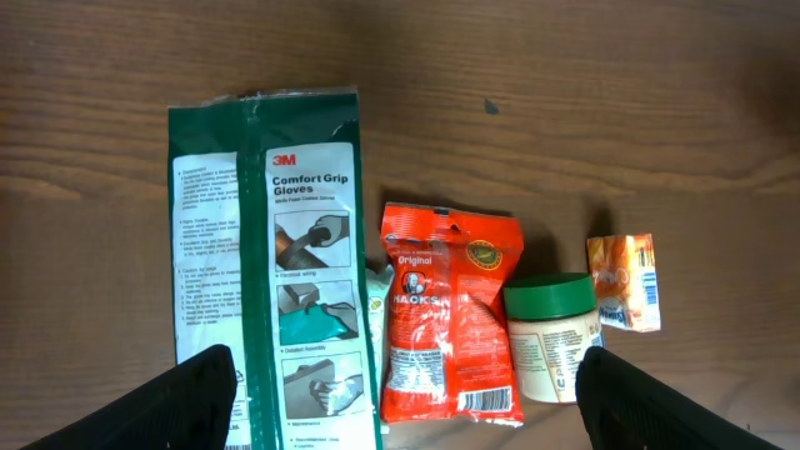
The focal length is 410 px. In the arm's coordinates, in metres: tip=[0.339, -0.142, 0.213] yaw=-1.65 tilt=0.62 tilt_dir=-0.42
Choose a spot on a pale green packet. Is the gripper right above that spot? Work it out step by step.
Pale green packet: at (379, 281)
Going straight down, the gripper lands at: (338, 308)
Gap right in the picture ≈ 0.031 m
Gap up in the picture ≈ 0.017 m
Picture right, in the arm's axes = (cos(yaw), sin(yaw)) = (cos(-1.65), sin(-1.65)) = (-0.079, -0.997)
Picture up, in the arm's axes = (-sin(yaw), cos(yaw)) = (0.997, -0.079)
Move = gap right * picture right + gap up * picture up = 0.031 * (-0.079, -0.997) + 0.017 * (0.997, -0.079) = (0.015, -0.032) m
New position = tip + move = (0.339, -0.142) + (0.015, -0.032) = (0.354, -0.174) m
Length of the move = sqrt(0.015^2 + (-0.032)^2) = 0.035 m
Lined up (within 0.02 m)? 0.035 >= 0.02, so no
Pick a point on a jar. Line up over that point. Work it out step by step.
Jar: at (551, 304)
Going straight down, the gripper lands at: (338, 308)
Gap right in the picture ≈ 0.145 m
Gap up in the picture ≈ 0.003 m
Picture right, in the arm's axes = (cos(yaw), sin(yaw)) = (cos(-1.65), sin(-1.65)) = (-0.079, -0.997)
Picture up, in the arm's axes = (-sin(yaw), cos(yaw)) = (0.997, -0.079)
Move = gap right * picture right + gap up * picture up = 0.145 * (-0.079, -0.997) + 0.003 * (0.997, -0.079) = (-0.008, -0.145) m
New position = tip + move = (0.339, -0.142) + (-0.008, -0.145) = (0.331, -0.287) m
Length of the move = sqrt((-0.008)^2 + (-0.145)^2) = 0.145 m
Lined up before the move (within 0.02 m)? 0.145 >= 0.02, so no
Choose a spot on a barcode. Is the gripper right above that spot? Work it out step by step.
Barcode: at (493, 399)
Going straight down, the gripper lands at: (338, 308)
Gap right in the picture ≈ 0.116 m
Gap up in the picture ≈ -0.068 m
Picture right, in the arm's axes = (cos(yaw), sin(yaw)) = (cos(-1.65), sin(-1.65)) = (-0.079, -0.997)
Picture up, in the arm's axes = (-sin(yaw), cos(yaw)) = (0.997, -0.079)
Move = gap right * picture right + gap up * picture up = 0.116 * (-0.079, -0.997) + (-0.068) * (0.997, -0.079) = (-0.077, -0.110) m
New position = tip + move = (0.339, -0.142) + (-0.077, -0.110) = (0.262, -0.252) m
Length of the move = sqrt((-0.077)^2 + (-0.110)^2) = 0.134 m
Lined up (within 0.02 m)? 0.134 >= 0.02, so no
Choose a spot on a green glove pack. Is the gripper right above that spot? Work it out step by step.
Green glove pack: at (265, 148)
Going straight down, the gripper lands at: (338, 308)
Gap right in the picture ≈ -0.052 m
Gap up in the picture ≈ 0.108 m
Picture right, in the arm's axes = (cos(yaw), sin(yaw)) = (cos(-1.65), sin(-1.65)) = (-0.079, -0.997)
Picture up, in the arm's axes = (-sin(yaw), cos(yaw)) = (0.997, -0.079)
Move = gap right * picture right + gap up * picture up = -0.052 * (-0.079, -0.997) + 0.108 * (0.997, -0.079) = (0.112, 0.043) m
New position = tip + move = (0.339, -0.142) + (0.112, 0.043) = (0.451, -0.099) m
Length of the move = sqrt(0.112^2 + 0.043^2) = 0.120 m
Lined up (within 0.02 m)? 0.120 >= 0.02, so no
